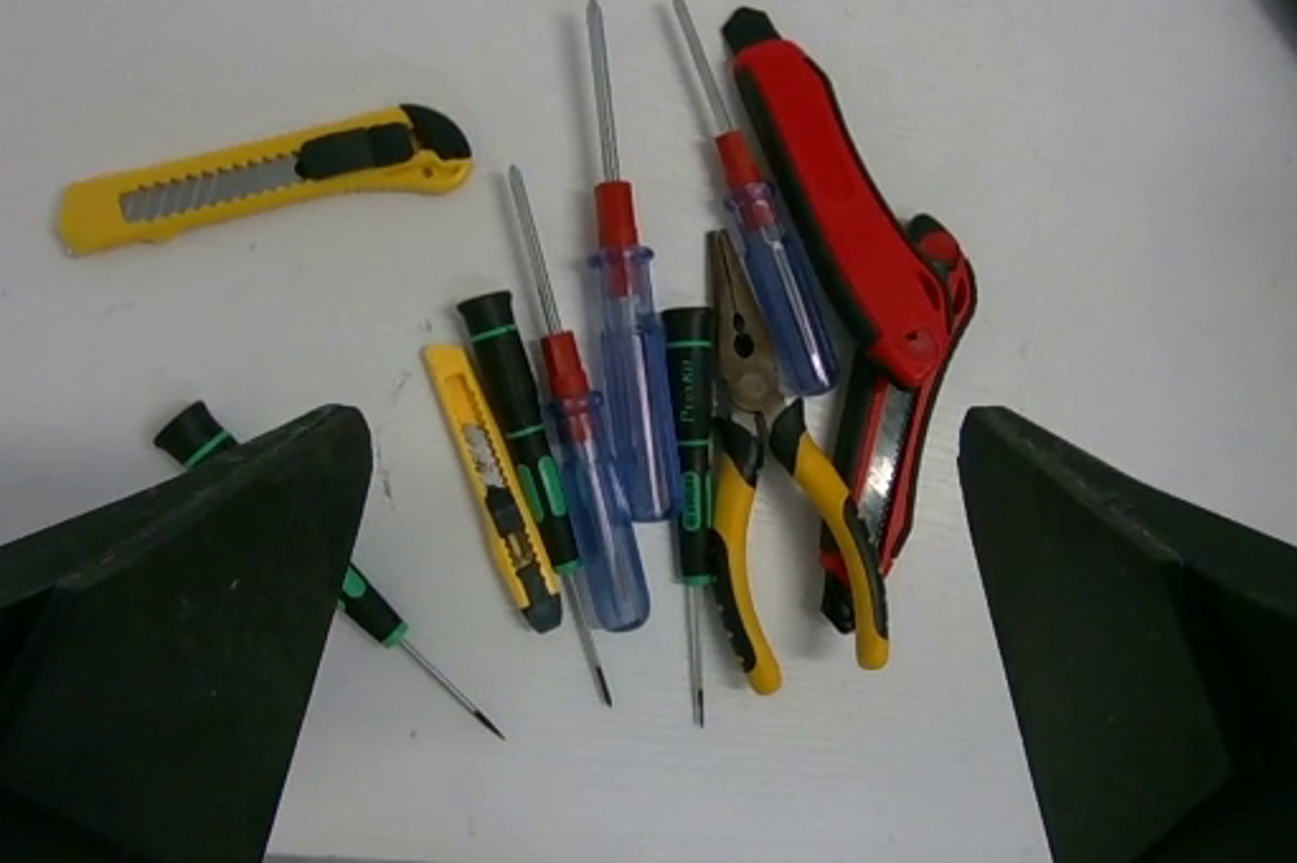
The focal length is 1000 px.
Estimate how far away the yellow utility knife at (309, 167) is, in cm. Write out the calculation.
Actual size ~ 12.3 cm
Opposite edges: (63, 211), (465, 141)
Size in the image = sqrt((465 - 63)**2 + (211 - 141)**2) = 408 px
Distance = focal length * actual size / size in the image = 1000 * 12.3 / 408 = 30.1 cm
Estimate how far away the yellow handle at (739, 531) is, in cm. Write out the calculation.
Actual size ~ 9.1 cm
Opposite edges: (730, 421), (752, 687)
Size in the image = sqrt((752 - 730)**2 + (687 - 421)**2) = 267 px
Distance = focal length * actual size / size in the image = 1000 * 9.1 / 267 = 34.1 cm
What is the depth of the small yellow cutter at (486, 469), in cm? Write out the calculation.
Actual size ~ 10.0 cm
Opposite edges: (439, 345), (547, 630)
Size in the image = sqrt((547 - 439)**2 + (630 - 345)**2) = 305 px
Distance = focal length * actual size / size in the image = 1000 * 10.0 / 305 = 32.8 cm
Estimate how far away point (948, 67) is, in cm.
41.6
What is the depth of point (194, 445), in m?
0.29
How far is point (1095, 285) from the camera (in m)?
0.42
